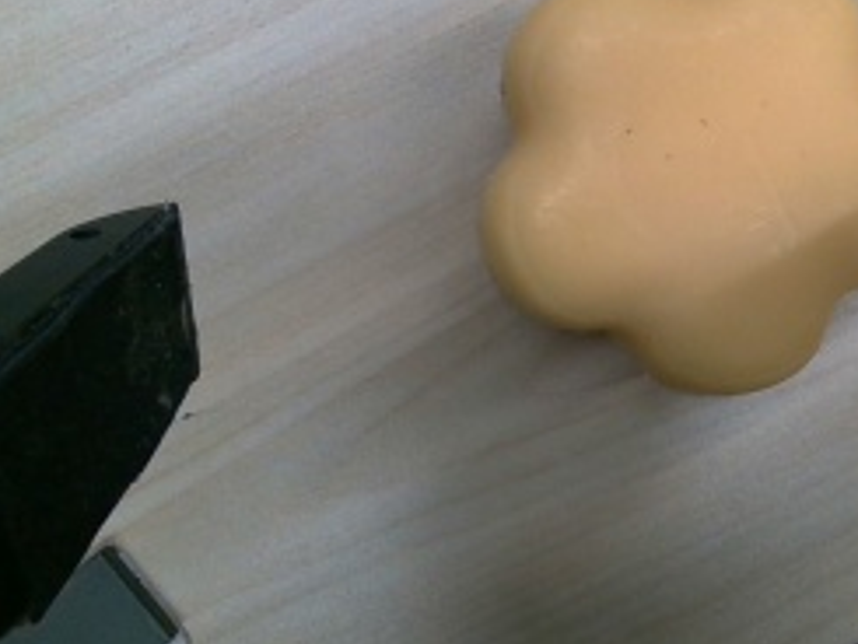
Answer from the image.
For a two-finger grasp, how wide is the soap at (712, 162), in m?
0.060 meters

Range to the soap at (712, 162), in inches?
3.9 inches

